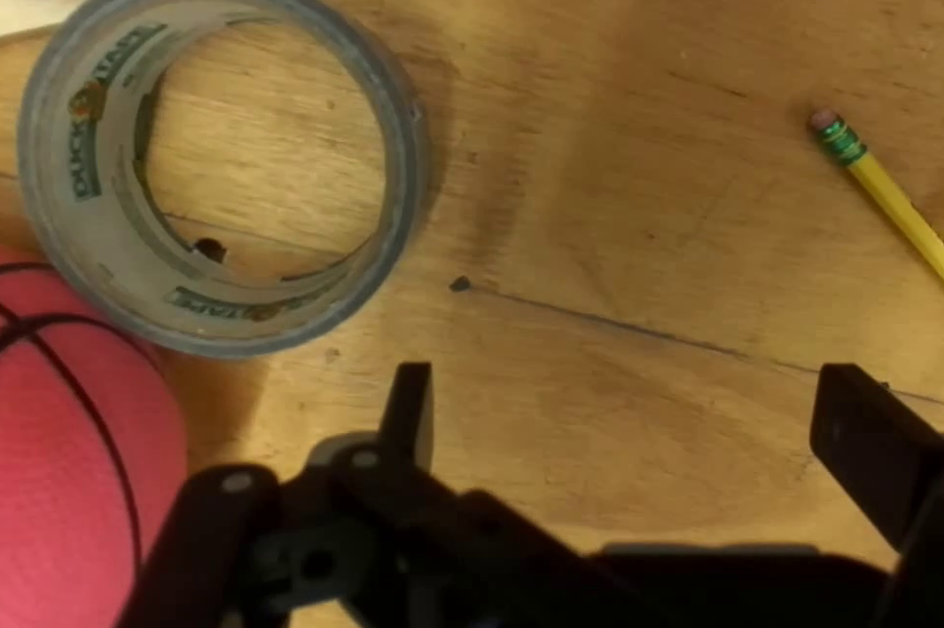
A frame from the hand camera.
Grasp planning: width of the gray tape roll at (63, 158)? Somewhere near 0.088 metres.
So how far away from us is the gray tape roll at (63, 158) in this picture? About 0.168 metres.
